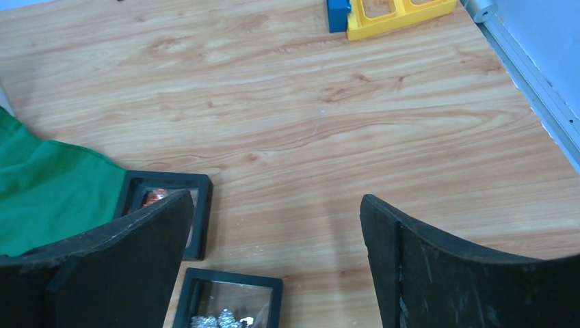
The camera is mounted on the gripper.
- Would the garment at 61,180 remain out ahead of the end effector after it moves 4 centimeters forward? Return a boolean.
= True
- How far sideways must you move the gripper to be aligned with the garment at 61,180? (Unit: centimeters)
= left: 21
